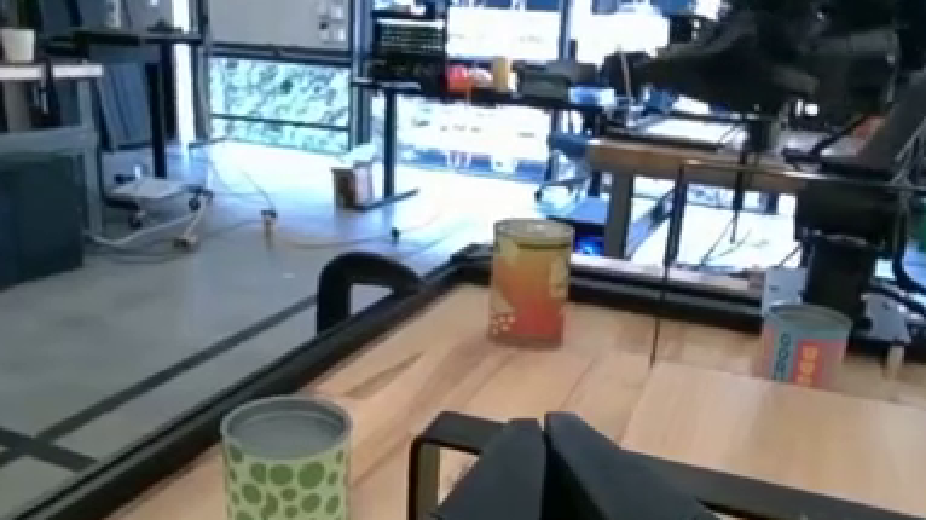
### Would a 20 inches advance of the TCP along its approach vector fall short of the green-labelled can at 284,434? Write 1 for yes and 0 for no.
0

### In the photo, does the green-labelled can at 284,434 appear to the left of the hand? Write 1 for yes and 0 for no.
1

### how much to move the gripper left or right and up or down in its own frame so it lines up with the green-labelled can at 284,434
left: 4.0 inches; down: 5.3 inches

